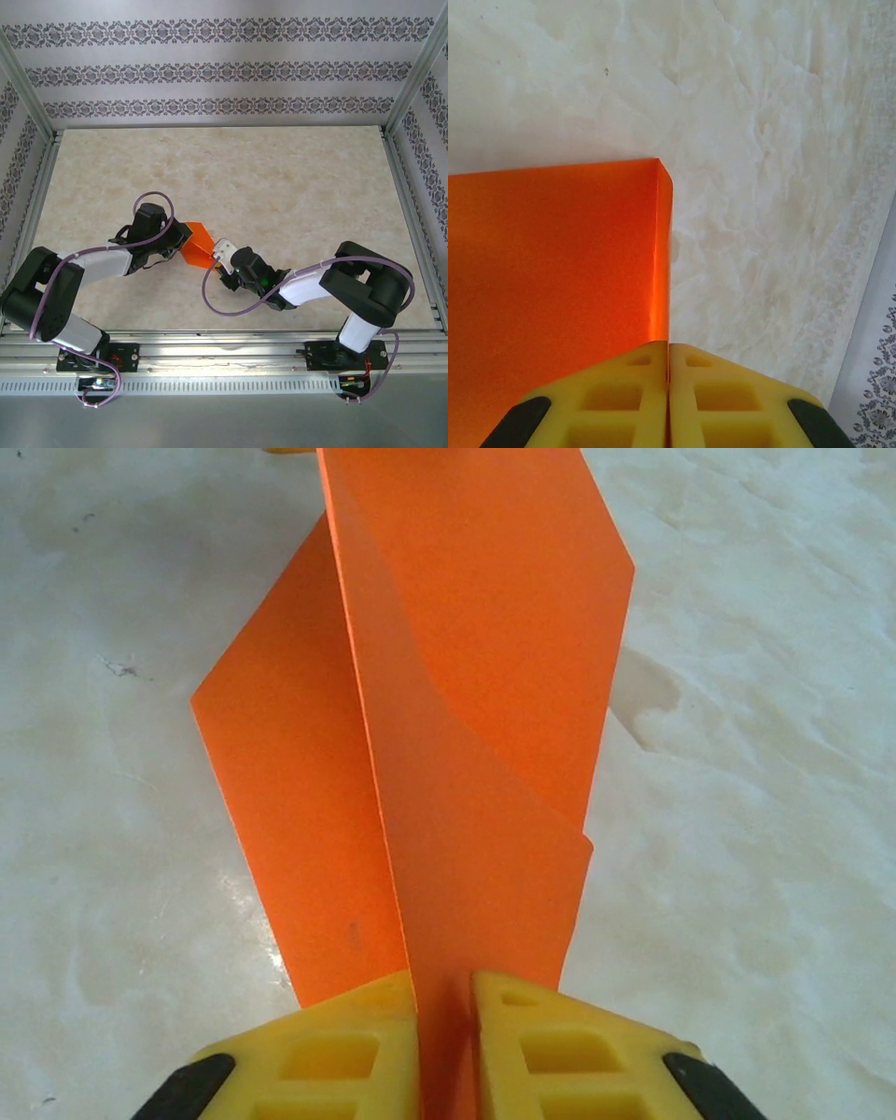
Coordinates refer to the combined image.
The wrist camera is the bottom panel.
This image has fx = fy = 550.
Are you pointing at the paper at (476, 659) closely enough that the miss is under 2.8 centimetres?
No.
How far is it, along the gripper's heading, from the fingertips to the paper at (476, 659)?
Something like 7.6 centimetres.
